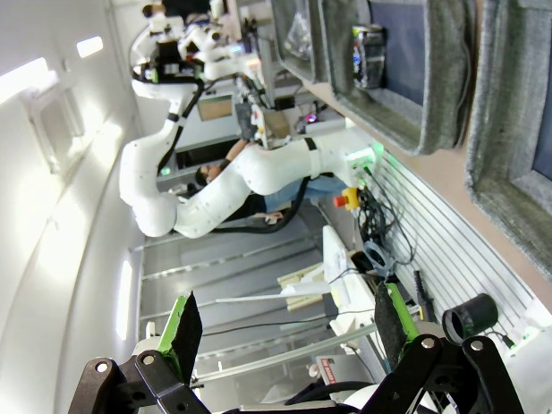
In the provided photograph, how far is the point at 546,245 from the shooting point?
0.214 metres

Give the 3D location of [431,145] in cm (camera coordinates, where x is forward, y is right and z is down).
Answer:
(36.8, 19.2, -7.7)

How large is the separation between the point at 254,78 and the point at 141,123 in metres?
4.092

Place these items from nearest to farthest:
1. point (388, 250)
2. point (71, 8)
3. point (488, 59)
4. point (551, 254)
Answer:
point (551, 254)
point (488, 59)
point (388, 250)
point (71, 8)

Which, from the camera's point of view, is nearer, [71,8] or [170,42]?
[170,42]

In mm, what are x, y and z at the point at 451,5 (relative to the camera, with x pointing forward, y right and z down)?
(271, 191, -220)

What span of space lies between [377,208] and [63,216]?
9.143 feet

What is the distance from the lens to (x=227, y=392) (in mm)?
2597

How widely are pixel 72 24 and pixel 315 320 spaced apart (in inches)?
197.23

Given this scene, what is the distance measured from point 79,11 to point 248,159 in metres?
4.840

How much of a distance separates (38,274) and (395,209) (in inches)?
95.06

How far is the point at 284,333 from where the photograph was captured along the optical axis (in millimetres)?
3355

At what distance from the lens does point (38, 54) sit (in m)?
2.483

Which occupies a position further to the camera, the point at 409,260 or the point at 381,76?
the point at 409,260

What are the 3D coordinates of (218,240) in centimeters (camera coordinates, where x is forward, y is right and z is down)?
(459.6, -81.5, 48.3)

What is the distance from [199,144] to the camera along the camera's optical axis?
552.6 cm

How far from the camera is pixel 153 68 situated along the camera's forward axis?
0.675 metres

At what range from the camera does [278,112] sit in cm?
246.6

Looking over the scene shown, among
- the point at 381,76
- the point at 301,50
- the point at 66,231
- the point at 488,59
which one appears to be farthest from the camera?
the point at 66,231

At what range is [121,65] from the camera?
5379mm

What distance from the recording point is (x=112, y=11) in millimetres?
4826

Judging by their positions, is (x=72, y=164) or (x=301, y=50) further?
(x=72, y=164)

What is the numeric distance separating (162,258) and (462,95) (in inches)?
174.76
